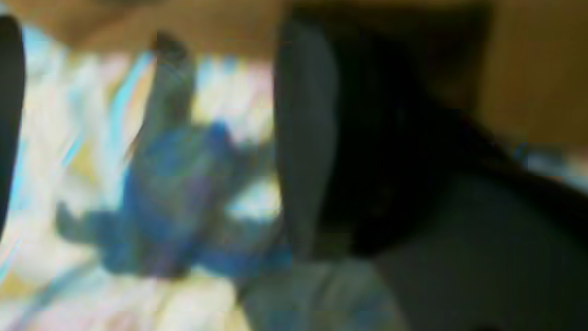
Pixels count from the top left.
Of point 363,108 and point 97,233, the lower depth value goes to point 363,108.
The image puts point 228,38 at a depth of 0.193m.
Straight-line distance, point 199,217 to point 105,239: 0.035m.
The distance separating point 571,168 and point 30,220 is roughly 0.177m.
